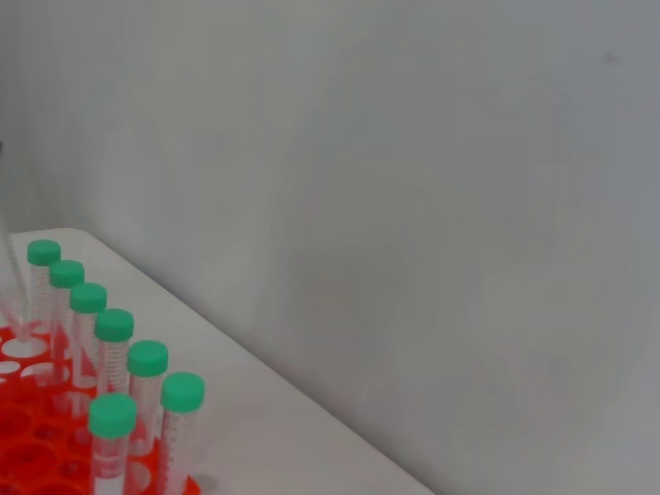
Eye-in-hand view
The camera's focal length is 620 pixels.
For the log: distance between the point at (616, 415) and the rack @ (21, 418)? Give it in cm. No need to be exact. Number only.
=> 33
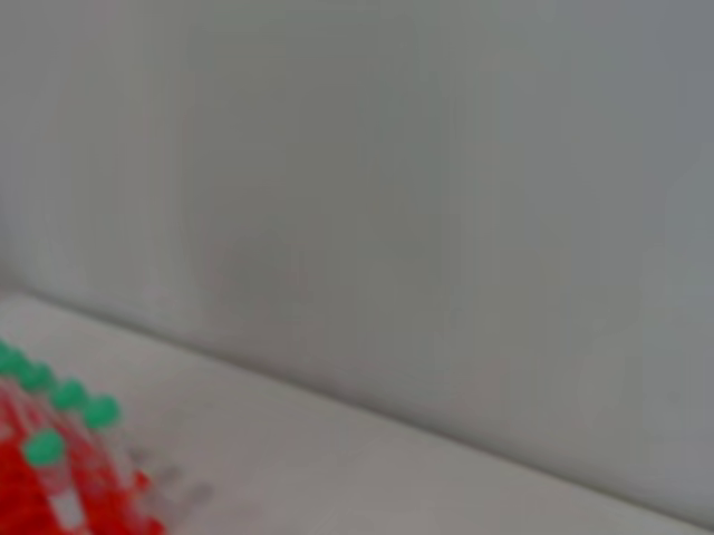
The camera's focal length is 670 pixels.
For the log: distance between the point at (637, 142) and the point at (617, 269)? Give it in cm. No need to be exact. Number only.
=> 7
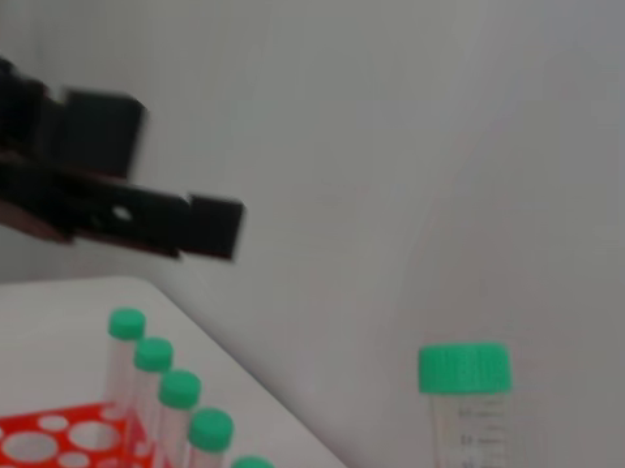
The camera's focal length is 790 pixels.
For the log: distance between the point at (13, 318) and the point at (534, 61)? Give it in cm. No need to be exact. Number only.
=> 42
